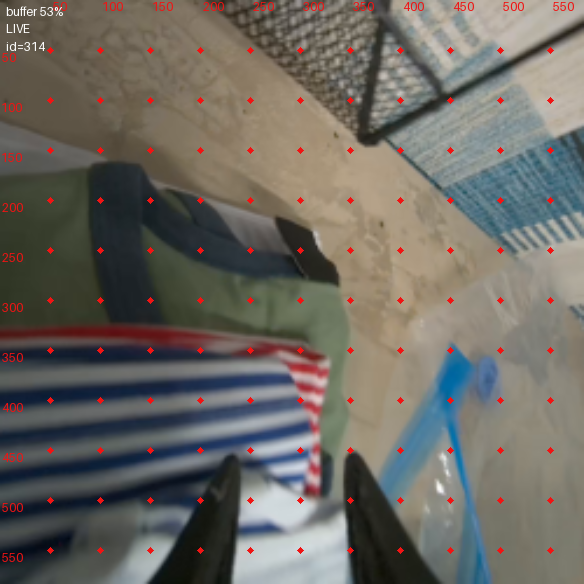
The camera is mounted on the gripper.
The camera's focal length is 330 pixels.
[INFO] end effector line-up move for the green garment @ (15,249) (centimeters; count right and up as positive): (-9.5, 4.5)
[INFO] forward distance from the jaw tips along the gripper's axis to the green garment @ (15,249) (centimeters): 4.3
